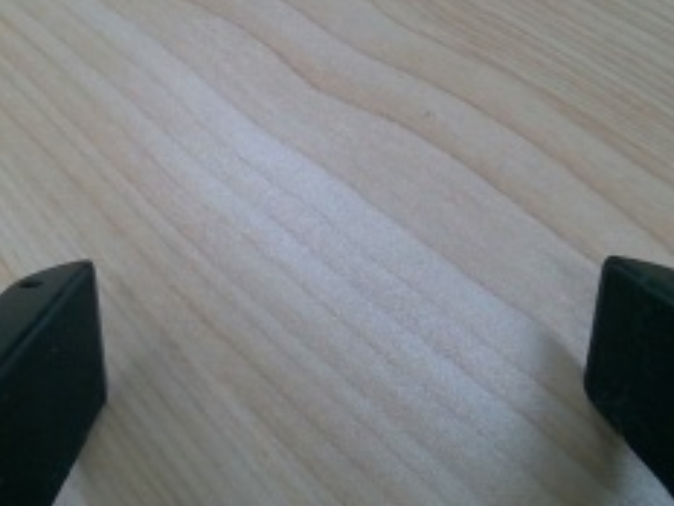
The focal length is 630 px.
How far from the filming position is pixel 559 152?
0.129 metres

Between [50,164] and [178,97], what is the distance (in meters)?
0.029

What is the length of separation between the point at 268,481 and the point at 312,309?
0.029m

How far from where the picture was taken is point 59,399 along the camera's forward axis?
0.072 meters

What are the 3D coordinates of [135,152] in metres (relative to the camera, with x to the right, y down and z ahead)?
(-0.040, -0.020, 0.122)

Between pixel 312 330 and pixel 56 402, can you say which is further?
pixel 312 330

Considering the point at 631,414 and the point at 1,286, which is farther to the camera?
the point at 1,286

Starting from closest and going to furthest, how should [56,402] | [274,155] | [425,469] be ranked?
[56,402] → [425,469] → [274,155]

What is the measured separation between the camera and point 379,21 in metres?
0.144

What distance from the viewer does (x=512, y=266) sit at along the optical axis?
0.116 m

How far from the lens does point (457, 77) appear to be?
137mm

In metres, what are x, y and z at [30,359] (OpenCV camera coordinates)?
(-0.033, 0.011, 0.065)

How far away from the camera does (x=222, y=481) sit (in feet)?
0.310

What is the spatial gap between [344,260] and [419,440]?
0.109 ft

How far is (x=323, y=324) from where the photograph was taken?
0.353 feet

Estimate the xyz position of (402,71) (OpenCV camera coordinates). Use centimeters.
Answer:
(1.4, -3.9, 13.7)

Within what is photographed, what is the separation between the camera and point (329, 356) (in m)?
0.105

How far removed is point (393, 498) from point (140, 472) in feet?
0.126

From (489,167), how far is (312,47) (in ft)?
0.154

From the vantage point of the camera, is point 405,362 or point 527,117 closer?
point 405,362

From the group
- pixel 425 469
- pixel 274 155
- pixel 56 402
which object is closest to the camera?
pixel 56 402

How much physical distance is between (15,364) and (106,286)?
0.155 ft

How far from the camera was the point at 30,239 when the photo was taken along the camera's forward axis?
11.1 cm
